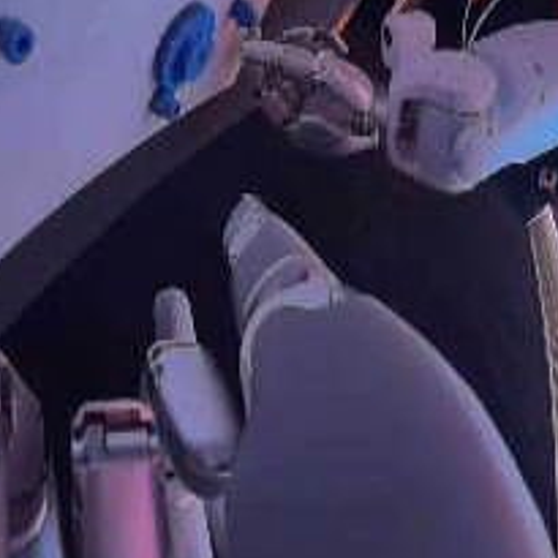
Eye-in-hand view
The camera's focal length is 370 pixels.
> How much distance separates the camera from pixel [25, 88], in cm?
Approx. 15.2 centimeters
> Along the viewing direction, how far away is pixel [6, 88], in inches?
Approx. 5.5 inches
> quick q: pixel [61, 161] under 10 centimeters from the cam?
No
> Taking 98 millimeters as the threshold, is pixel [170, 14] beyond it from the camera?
Yes
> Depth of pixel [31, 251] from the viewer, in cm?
Approx. 25.0 centimeters
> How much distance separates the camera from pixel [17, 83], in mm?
Approx. 145 millimeters
